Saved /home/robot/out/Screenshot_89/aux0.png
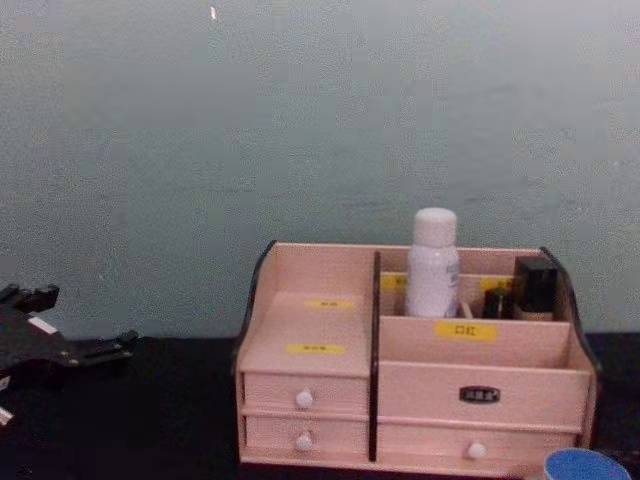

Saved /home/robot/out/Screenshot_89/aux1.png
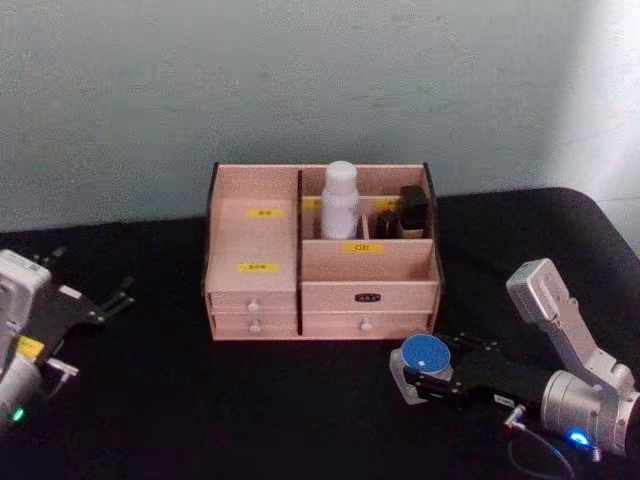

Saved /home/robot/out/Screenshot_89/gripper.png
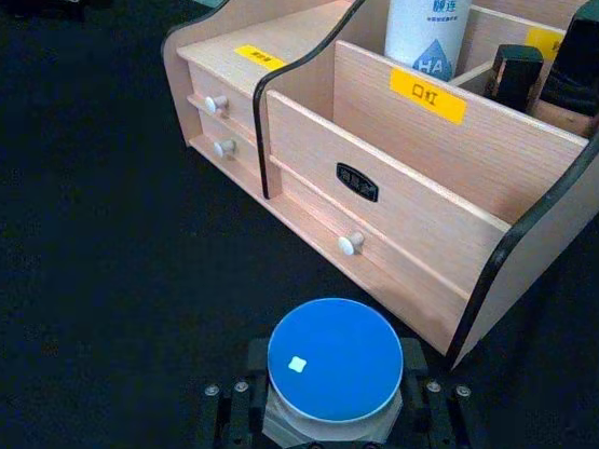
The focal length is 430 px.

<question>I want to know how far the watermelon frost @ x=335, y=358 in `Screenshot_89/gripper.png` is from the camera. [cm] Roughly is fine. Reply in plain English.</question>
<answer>The depth is 15 cm.</answer>
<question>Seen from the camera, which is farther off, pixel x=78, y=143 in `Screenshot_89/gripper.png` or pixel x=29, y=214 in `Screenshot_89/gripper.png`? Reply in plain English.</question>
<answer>Pixel x=78, y=143 in `Screenshot_89/gripper.png` is further away.</answer>
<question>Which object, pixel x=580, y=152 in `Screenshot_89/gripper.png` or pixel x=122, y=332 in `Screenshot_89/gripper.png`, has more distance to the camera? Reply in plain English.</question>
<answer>Looks like pixel x=122, y=332 in `Screenshot_89/gripper.png`.</answer>
